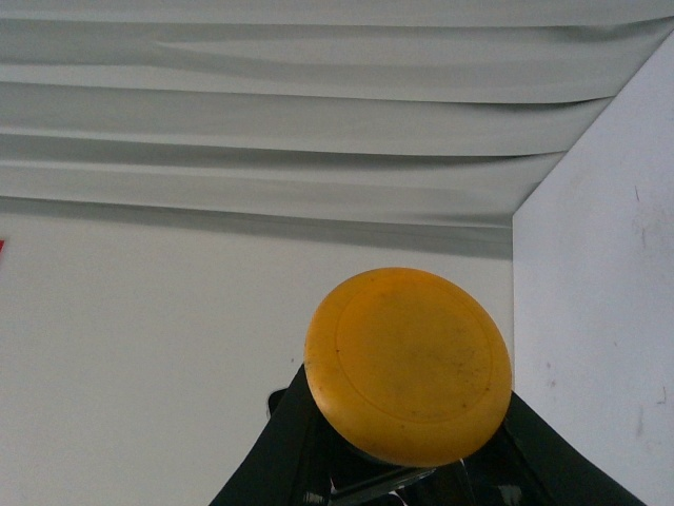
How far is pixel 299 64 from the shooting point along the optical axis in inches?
17.51

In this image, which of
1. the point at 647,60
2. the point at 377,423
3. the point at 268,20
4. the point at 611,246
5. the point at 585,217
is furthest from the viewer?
the point at 585,217

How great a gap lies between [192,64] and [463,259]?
23.40 inches

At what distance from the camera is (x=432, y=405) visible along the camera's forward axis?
65 millimetres

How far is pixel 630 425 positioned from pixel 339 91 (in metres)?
0.483

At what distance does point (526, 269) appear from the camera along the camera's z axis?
74.6cm

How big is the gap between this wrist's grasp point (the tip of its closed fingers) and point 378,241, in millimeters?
752

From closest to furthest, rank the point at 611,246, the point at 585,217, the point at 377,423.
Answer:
the point at 377,423, the point at 611,246, the point at 585,217

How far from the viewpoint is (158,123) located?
0.562 m

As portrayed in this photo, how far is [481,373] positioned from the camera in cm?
6.9

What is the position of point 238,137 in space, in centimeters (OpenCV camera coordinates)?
(-13.8, -16.8, 58.4)

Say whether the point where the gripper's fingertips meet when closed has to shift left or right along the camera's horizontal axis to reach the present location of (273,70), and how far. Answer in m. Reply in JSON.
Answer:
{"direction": "left", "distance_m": 0.078}

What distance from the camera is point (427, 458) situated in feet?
0.206

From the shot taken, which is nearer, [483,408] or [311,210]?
[483,408]

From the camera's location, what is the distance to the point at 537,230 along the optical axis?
705 millimetres

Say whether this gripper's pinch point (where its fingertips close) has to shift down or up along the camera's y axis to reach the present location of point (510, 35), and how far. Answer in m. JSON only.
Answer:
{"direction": "up", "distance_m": 0.237}

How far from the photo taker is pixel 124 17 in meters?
0.393

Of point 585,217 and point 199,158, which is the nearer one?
point 585,217

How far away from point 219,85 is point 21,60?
218 millimetres

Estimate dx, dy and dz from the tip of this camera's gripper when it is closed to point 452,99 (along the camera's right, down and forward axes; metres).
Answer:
(0.126, -0.208, 0.388)

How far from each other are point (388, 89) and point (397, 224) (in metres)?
0.391

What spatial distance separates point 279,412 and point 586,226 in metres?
0.593

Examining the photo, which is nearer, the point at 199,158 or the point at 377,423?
the point at 377,423

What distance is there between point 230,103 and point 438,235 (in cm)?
48.9

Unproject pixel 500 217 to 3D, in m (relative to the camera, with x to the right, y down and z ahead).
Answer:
(0.320, -0.079, 0.821)

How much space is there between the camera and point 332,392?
6.6cm

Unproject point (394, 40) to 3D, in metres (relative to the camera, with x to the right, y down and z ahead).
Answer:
(0.056, -0.212, 0.407)
